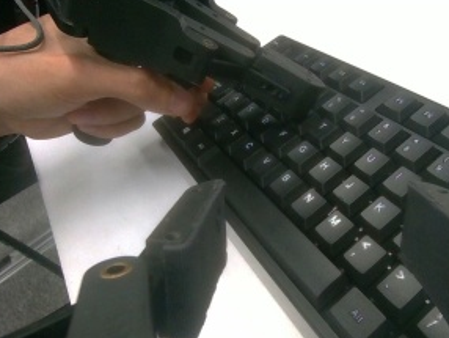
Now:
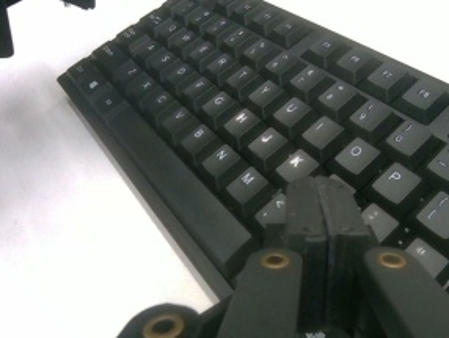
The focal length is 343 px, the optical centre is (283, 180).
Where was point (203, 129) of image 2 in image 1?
[289, 174]
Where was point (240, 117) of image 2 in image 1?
[324, 164]
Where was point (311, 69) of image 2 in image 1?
[387, 123]
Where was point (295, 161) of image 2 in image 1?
[378, 206]
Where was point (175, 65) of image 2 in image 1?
[259, 115]
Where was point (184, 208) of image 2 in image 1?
[276, 244]
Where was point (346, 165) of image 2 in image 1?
hidden
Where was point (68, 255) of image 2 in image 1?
hidden
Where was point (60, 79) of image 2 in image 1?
[155, 123]
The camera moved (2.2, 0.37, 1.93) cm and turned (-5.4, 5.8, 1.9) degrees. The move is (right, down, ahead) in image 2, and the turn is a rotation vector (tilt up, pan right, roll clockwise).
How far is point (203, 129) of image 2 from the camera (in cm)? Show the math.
Same point in image 1: (289, 174)
Lens distortion: small
Corrected for the turn = (289, 174) rotated by (5.4, -5.8, -1.9) degrees = (253, 142)
Parallax in x = 253 − 203 = 50 px
Pixels from centre = 253 − 283 = -30 px
Depth = (focal length × move right − pixels from centre × move ahead) ÷ parallax = (343 × 2.2 − (-30) × 1.93) ÷ 50 = (754.6 − (-57.9)) ÷ 50 = 812.5 ÷ 50 = 16.2 cm
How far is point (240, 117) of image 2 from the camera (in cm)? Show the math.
Same point in image 1: (324, 164)
Lens distortion: small
Corrected for the turn = (324, 164) rotated by (5.4, -5.8, -1.9) degrees = (288, 131)
Parallax in x = 288 − 240 = 48 px
Pixels from centre = 288 − 283 = 5 px
Depth = (focal length × move right − pixels from centre × move ahead) ÷ parallax = (343 × 2.2 − 5 × 1.93) ÷ 48 = (754.6 − 9.65) ÷ 48 = 744.95 ÷ 48 = 15.5 cm
